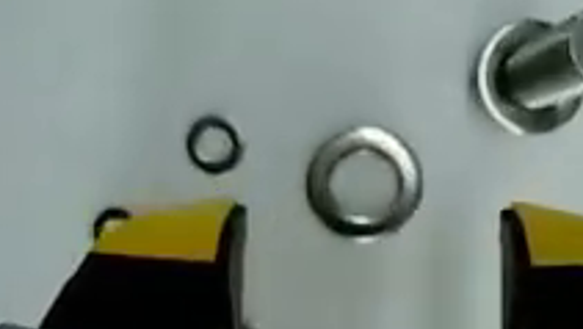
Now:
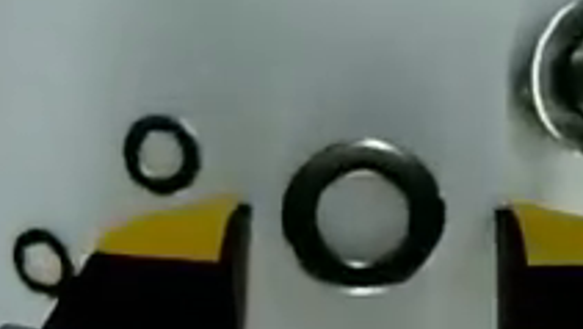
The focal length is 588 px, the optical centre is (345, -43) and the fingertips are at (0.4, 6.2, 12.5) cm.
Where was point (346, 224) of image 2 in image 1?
[352, 191]
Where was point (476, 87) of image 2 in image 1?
[438, 87]
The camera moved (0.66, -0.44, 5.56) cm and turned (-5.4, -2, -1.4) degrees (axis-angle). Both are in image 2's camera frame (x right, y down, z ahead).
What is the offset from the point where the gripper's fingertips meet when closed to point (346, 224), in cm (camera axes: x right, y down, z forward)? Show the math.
In image 1: (352, 191)
Lens distortion: large, but it has little effect on this depth
Without the rotation = (352, 191) rotated by (5.4, 2, 1.4) degrees = (367, 129)
Parallax in y = 129 - 224 = -95 px
Pixels from centre = 129 - (-43) = 172 px
Depth = (focal length × move down - pixels from centre × move ahead) / parallax = (588 × (-0.44) - 172 × 5.56) / (-95) = (-258.72 - 956.32) / (-95) = -1215.04 / (-95) = 12.8 cm
Right of the camera ≈ 0.0 cm
Down from the camera ≈ 6.3 cm
From the fingertips = (right, down, depth) - fingertips = (0.0, 6.3, 12.8) - (0.4, 6.2, 12.5) = (-0.4, 0.1, 0.3) cm
Between the fingers? yes
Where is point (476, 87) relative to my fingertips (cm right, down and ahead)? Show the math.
In image 1: (438, 87)
Lens distortion: small
Without the rotation = (438, 87) rotated by (5.4, 2, 1.4) degrees = (455, 33)
Parallax in y = 33 - 87 = -54 px
Pixels from centre = 33 - (-43) = 76 px
Depth = (focal length × move down - pixels from centre × move ahead) / parallax = (588 × (-0.44) - 76 × 5.56) / (-54) = (-258.72 - 422.56) / (-54) = -681.28 / (-54) = 12.6 cm
Right of the camera = (x - centre x) × depth / focal length = (476 - 345) × 12.6 / 588 = 2.8 cm
Down from the camera = (y - centre y) × depth / focal length = (87 - (-43)) × 12.6 / 588 = 2.8 cm
From the fingertips = (right, down, depth) - fingertips = (2.8, 2.8, 12.6) - (0.4, 6.2, 12.5) = (2.4, -3.4, 0.1) cm
Between the fingers? no
